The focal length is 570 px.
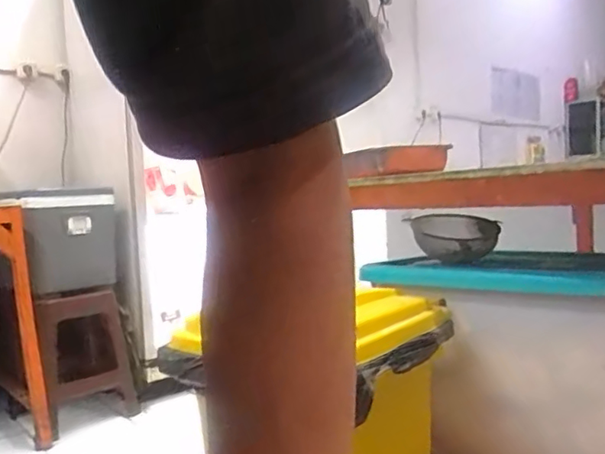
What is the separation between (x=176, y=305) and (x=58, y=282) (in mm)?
530

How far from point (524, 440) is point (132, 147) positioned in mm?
1687

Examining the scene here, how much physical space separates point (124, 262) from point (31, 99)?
3.155 feet

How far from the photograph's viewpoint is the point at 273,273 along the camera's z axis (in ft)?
0.80

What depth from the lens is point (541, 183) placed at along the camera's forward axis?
1003 mm

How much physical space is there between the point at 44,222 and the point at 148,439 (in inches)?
34.81

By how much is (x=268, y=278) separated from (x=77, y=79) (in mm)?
2669

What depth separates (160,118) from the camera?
0.24 meters

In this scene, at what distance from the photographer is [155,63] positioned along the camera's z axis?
0.781ft

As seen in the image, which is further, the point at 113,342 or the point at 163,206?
the point at 163,206

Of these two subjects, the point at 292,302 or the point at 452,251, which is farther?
the point at 452,251

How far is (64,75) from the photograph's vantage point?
8.519 feet

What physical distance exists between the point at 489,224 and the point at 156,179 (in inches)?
65.71

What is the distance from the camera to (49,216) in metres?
2.01

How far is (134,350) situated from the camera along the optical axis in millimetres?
2133

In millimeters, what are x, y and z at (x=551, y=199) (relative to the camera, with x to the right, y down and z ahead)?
(441, -48, 1009)

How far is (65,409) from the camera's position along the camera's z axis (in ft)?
6.93

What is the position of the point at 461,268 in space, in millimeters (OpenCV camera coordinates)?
(372, 98, 1334)

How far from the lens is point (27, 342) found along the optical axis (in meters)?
1.79

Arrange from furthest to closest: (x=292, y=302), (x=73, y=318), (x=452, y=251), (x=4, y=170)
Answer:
(x=4, y=170)
(x=73, y=318)
(x=452, y=251)
(x=292, y=302)

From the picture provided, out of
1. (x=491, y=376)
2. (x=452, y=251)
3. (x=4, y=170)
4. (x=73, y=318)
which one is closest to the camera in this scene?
(x=491, y=376)

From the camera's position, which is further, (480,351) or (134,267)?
(134,267)

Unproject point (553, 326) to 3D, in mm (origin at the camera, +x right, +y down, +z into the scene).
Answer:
(467, 186, 1059)
